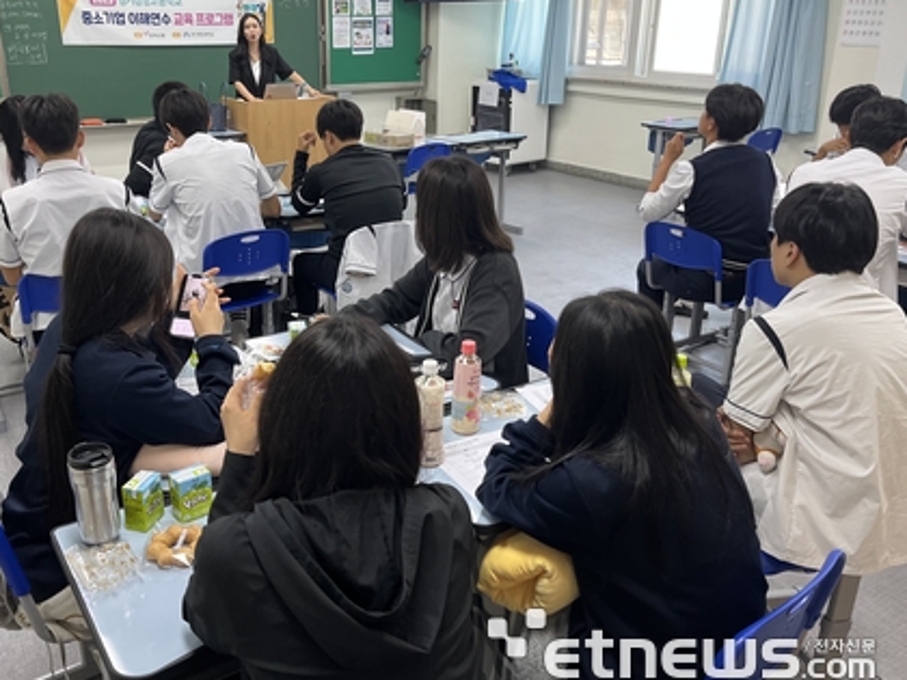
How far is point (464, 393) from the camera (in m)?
1.774
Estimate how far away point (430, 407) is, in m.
1.640
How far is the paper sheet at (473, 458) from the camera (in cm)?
166.7
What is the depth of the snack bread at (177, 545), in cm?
136.6
